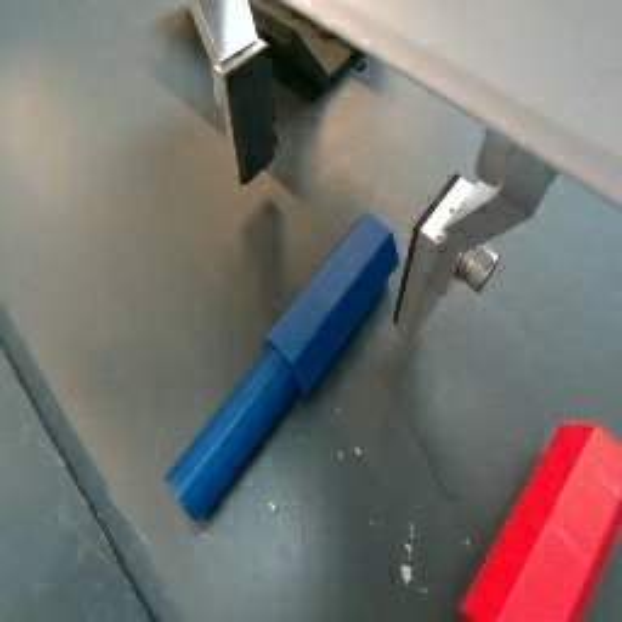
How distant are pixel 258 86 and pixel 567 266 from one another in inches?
5.47

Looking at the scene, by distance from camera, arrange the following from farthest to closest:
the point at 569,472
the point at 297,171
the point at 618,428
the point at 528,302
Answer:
the point at 297,171 → the point at 528,302 → the point at 618,428 → the point at 569,472

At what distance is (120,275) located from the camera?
16.3 centimetres

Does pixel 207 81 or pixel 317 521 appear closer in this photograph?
pixel 317 521

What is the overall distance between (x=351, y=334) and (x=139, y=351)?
82 millimetres

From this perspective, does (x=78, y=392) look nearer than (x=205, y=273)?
Yes

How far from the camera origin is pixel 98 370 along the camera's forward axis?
0.145 m

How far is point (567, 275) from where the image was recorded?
154mm

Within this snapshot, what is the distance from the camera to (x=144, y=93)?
0.704 feet

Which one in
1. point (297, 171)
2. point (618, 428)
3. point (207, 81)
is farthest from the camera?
point (207, 81)

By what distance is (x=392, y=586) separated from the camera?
0.112 meters

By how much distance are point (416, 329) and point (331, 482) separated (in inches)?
1.95

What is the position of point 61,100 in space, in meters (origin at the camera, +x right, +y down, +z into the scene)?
(-0.139, -0.090, 0.215)

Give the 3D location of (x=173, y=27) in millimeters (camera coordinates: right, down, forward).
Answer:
(-84, -137, 242)

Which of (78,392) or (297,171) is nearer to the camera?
(78,392)

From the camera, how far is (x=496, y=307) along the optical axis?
14.9 centimetres

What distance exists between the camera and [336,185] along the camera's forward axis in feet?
0.588

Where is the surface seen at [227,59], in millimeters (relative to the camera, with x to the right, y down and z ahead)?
(-29, -72, 143)

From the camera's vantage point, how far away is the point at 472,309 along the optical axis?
0.488 feet

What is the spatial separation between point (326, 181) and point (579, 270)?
111mm

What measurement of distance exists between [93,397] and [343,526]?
9.7 centimetres

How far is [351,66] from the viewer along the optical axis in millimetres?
215

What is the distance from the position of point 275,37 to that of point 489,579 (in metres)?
0.176
